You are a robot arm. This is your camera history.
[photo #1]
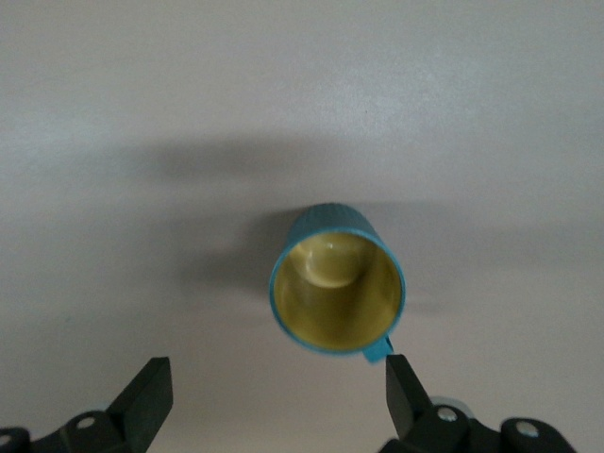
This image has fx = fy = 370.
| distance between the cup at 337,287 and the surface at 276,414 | 14.8 centimeters |
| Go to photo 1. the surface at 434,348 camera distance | 33.0 centimeters |
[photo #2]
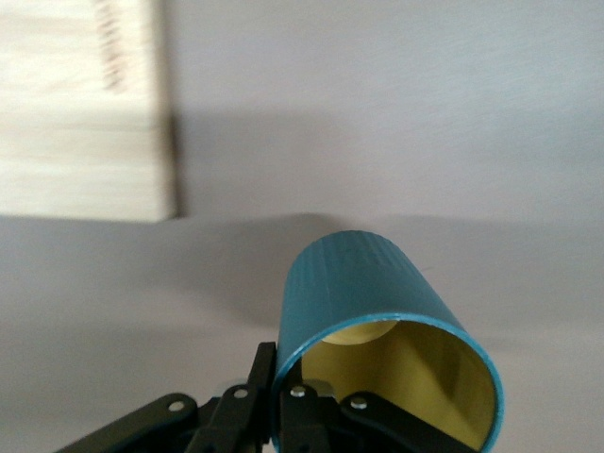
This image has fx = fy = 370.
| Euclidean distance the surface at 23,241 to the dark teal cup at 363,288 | 27.7 centimeters |
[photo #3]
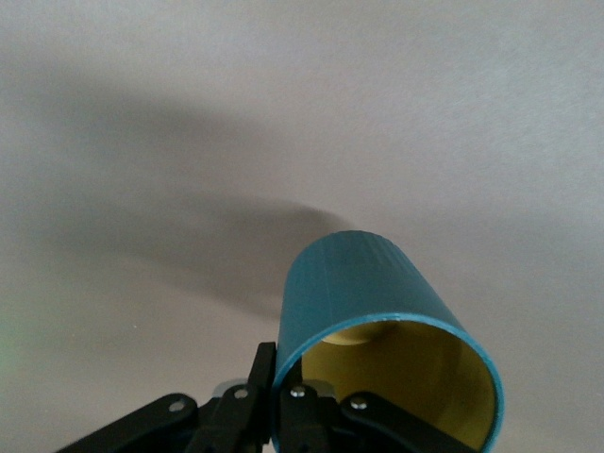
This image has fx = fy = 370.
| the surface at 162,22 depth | 24.0 centimeters |
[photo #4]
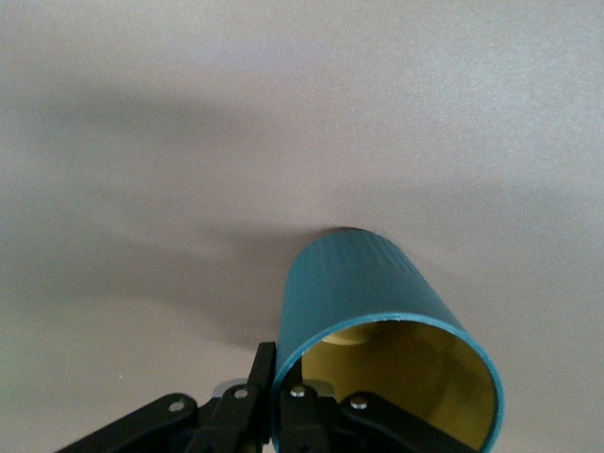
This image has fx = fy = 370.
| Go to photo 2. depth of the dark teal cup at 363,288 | 13.6 centimeters |
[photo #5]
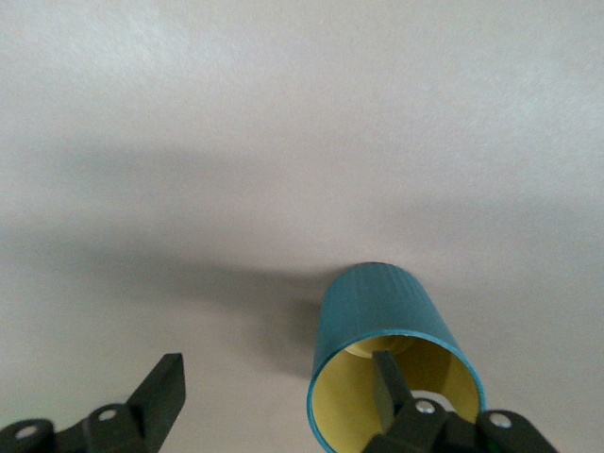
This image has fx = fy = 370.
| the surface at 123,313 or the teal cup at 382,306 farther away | The surface at 123,313 |
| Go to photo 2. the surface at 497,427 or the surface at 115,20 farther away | The surface at 115,20 |
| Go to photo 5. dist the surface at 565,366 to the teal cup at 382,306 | 17.6 centimeters |
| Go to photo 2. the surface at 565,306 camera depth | 26.4 centimeters |
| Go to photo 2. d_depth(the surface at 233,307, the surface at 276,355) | 13.3 centimeters |
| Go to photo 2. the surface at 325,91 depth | 23.3 centimeters |
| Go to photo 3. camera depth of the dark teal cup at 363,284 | 13.6 centimeters |
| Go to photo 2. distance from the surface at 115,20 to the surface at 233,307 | 20.5 centimeters |
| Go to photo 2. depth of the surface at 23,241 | 27.7 centimeters |
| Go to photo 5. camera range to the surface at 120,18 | 22.6 centimeters |
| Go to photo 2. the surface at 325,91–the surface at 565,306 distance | 23.2 centimeters |
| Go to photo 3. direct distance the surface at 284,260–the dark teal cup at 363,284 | 14.9 centimeters |
